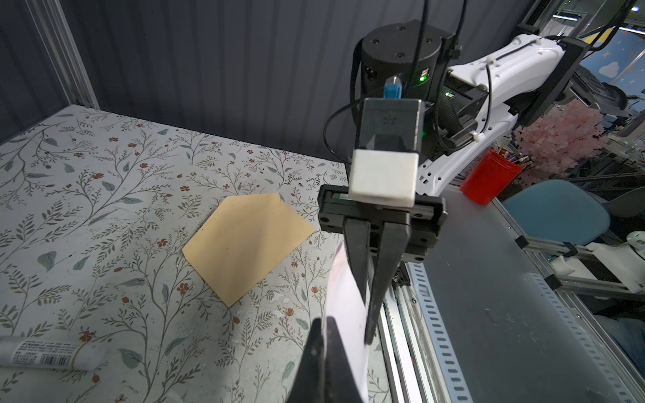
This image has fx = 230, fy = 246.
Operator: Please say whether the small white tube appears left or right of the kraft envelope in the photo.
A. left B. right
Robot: A. left
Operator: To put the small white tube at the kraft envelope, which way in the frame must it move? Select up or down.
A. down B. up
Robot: B. up
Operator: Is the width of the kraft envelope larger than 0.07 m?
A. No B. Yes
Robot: B. Yes
